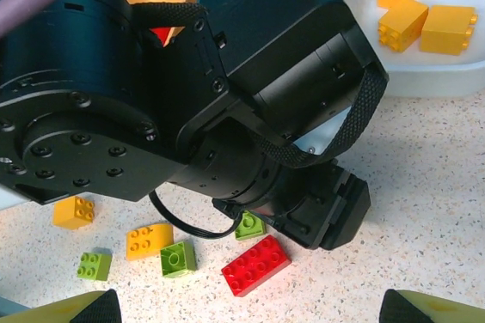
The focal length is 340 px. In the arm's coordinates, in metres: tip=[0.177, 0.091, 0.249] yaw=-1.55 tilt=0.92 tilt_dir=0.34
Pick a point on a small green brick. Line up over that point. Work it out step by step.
Small green brick: at (177, 256)
Where the gripper would land: (350, 318)
Offset right in the picture ≈ -0.175 m
Offset up in the picture ≈ 0.064 m
Picture right, in the arm's axes = (cos(yaw), sin(yaw)) = (cos(-1.55), sin(-1.55)) = (0.021, -1.000)
Picture up, in the arm's axes = (-sin(yaw), cos(yaw)) = (1.000, 0.021)
Move = offset right × picture right + offset up × picture up = -0.175 × (0.021, -1.000) + 0.064 × (1.000, 0.021) = (0.060, 0.176) m
New position = tip + move = (0.177, 0.091) + (0.060, 0.176) = (0.237, 0.267) m
Distance to move = √(0.060² + 0.176²) = 0.186 m
Lined up to begin with (within 0.02 m)? 0.186 ≥ 0.02, so no
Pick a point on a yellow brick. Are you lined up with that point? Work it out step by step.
Yellow brick: at (401, 26)
Where the gripper would land: (350, 318)
Offset right in the picture ≈ 0.088 m
Offset up in the picture ≈ 0.276 m
Picture right, in the arm's axes = (cos(yaw), sin(yaw)) = (cos(-1.55), sin(-1.55)) = (0.021, -1.000)
Picture up, in the arm's axes = (-sin(yaw), cos(yaw)) = (1.000, 0.021)
Move = offset right × picture right + offset up × picture up = 0.088 × (0.021, -1.000) + 0.276 × (1.000, 0.021) = (0.278, -0.082) m
New position = tip + move = (0.177, 0.091) + (0.278, -0.082) = (0.455, 0.009) m
Distance to move = √(0.278² + (-0.082)²) = 0.290 m
Lined up (within 0.02 m)? 0.290 ≥ 0.02, so no
